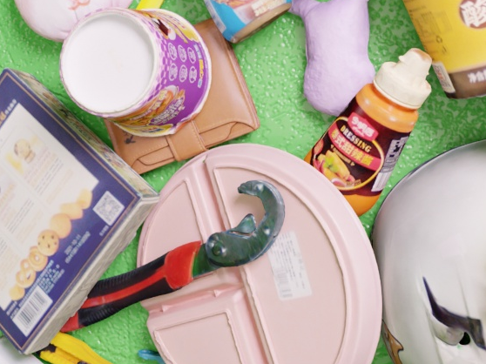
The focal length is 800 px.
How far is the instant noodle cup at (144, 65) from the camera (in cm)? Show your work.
Edges: (60, 72), (211, 72)
Actual size ≈ 12.2 cm
Size in pixels = 211 - 60 = 151 px
Depth = focal length · actual size / size in pixels = 800 · 12.2 / 151 = 64.6 cm
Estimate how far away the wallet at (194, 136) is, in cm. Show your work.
Edges: (105, 127), (241, 69)
Actual size ≈ 12.9 cm
Size in pixels = √((241 - 105)² + (127 - 69)²) = 148 px
Depth = focal length · actual size / size in pixels = 800 · 12.9 / 148 = 69.7 cm
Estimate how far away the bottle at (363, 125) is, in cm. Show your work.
Edges: (431, 58), (330, 181)
Actual size ≈ 12.4 cm
Size in pixels = √((431 - 330)² + (181 - 58)²) = 159 px
Depth = focal length · actual size / size in pixels = 800 · 12.4 / 159 = 62.4 cm
